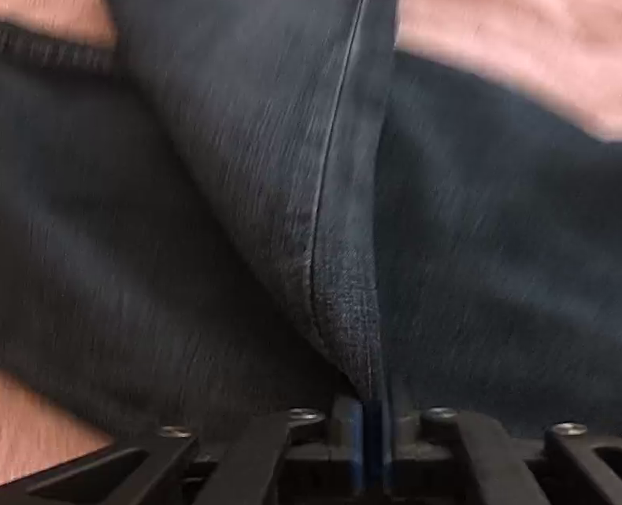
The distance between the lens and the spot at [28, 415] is 7.0 in.
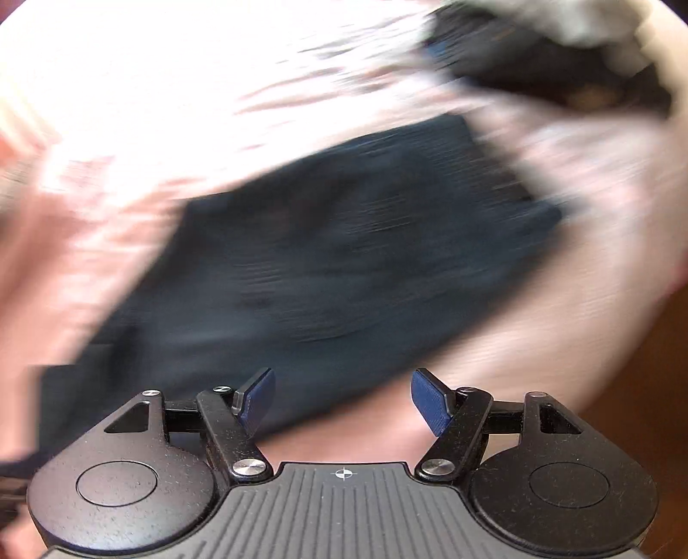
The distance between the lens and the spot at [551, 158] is 12.0 in.
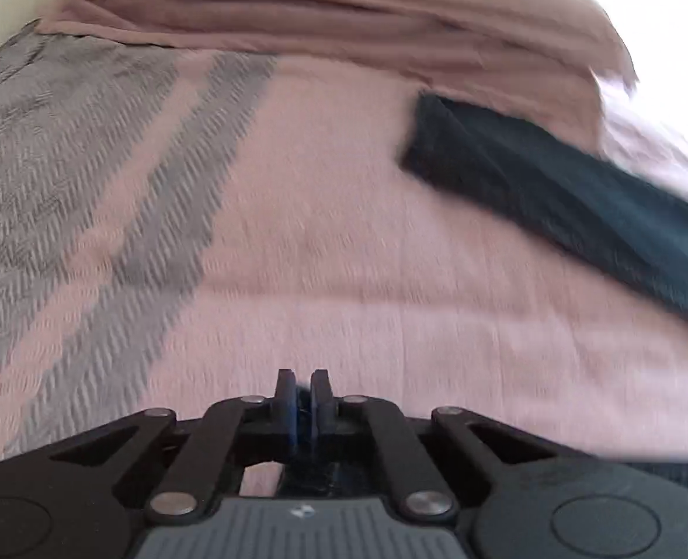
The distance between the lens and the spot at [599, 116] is 18.9 in.
